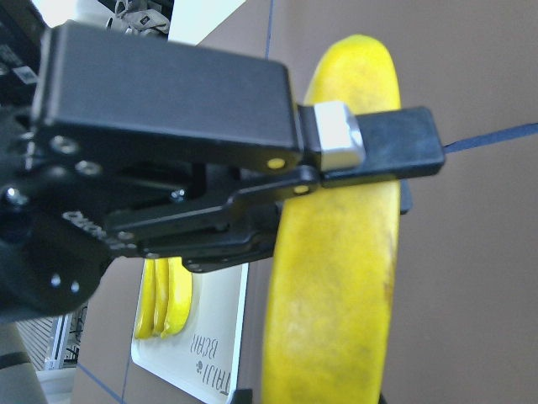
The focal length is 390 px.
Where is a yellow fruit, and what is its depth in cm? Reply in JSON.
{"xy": [180, 278], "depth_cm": 66.8}
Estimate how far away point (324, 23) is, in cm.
54.4
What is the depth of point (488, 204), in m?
0.32
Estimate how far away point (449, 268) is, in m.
0.33
